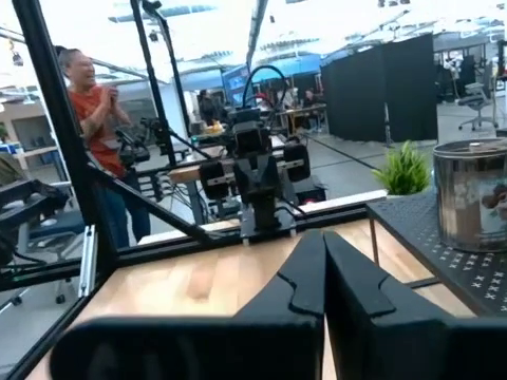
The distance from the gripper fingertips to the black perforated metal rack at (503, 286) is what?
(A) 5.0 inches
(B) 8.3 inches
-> (B)
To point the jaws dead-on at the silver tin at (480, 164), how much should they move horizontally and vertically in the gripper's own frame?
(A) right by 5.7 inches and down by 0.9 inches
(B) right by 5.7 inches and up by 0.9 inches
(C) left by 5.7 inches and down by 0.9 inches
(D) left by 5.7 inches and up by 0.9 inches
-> (A)
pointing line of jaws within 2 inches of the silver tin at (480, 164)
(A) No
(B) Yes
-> (A)
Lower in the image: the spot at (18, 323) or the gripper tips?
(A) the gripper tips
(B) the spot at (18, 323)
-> (B)
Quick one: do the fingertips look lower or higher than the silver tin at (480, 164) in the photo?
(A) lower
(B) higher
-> (A)
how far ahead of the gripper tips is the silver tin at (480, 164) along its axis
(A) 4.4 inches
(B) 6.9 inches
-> (B)
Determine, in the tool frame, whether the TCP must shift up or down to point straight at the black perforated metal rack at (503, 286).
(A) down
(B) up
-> (A)
